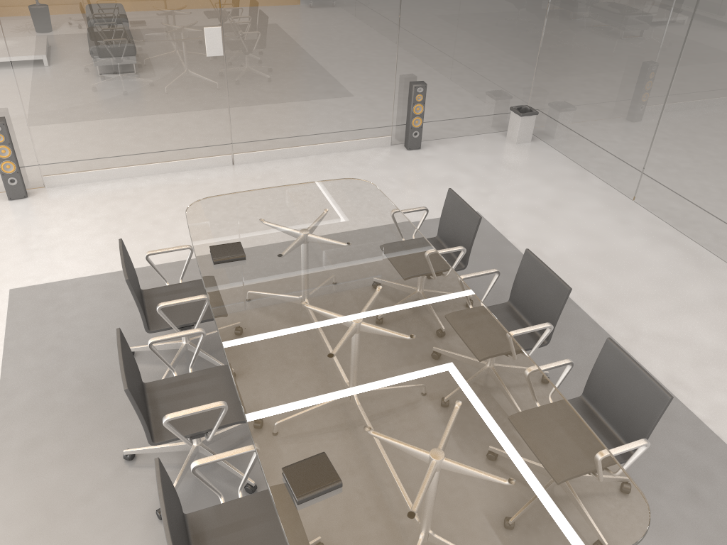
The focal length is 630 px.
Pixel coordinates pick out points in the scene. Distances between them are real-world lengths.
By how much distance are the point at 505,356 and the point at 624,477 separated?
760 millimetres

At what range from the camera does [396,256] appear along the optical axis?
3.70 metres

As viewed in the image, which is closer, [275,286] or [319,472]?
[319,472]

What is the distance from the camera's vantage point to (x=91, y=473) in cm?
322

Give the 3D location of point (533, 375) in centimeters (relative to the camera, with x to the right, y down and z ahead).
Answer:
(79, 48, 291)

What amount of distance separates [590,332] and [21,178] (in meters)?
4.81

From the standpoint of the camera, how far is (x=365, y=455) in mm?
2501

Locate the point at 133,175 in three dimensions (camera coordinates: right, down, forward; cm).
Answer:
(-217, -91, 594)

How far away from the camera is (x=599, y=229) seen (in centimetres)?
551

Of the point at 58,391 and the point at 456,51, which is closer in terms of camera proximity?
the point at 58,391

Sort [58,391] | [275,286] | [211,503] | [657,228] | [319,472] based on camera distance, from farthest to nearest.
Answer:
[657,228]
[58,391]
[275,286]
[211,503]
[319,472]

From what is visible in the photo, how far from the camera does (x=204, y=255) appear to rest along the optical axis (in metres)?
3.62

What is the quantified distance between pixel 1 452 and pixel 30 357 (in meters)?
0.74

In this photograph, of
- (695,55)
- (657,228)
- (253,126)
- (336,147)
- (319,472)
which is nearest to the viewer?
(319,472)

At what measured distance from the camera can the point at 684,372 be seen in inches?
159

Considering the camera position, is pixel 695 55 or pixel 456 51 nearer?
pixel 695 55

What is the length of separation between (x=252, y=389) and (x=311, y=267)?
38.6 inches

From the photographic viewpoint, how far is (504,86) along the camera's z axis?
22.8 feet

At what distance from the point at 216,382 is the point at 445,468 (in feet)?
4.31

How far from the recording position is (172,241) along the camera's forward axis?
16.6 feet

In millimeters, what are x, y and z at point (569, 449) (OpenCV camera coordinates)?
(841, 722, 2568)

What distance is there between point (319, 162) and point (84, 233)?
2370 millimetres

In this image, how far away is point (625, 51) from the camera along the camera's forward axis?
5.75 m
